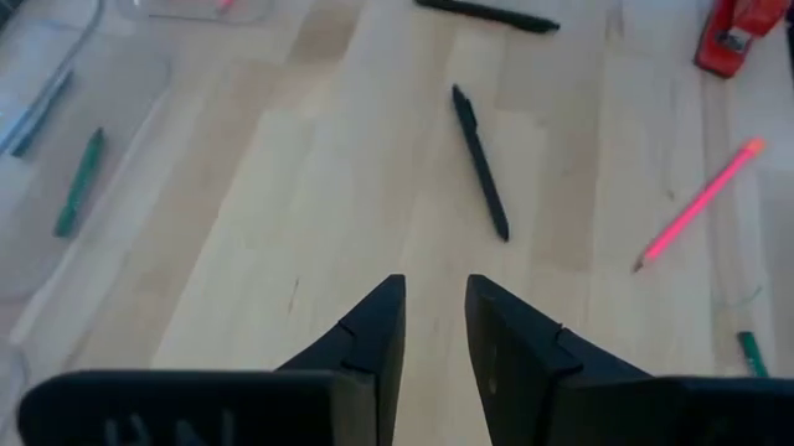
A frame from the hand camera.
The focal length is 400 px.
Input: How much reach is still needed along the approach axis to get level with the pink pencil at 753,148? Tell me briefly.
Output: Estimated 25.9 centimeters.
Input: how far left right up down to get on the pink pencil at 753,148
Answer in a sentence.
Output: Shift it 30.1 centimeters right and 0.1 centimeters up.
